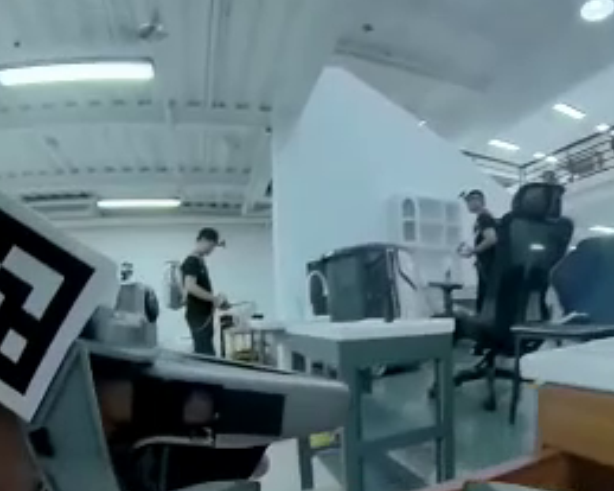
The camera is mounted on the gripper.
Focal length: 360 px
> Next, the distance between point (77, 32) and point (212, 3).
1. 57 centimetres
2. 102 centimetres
2. 102 centimetres
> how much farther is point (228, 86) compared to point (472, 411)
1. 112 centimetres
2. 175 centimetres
2. 175 centimetres
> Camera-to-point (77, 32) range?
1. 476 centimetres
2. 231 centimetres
2. 231 centimetres
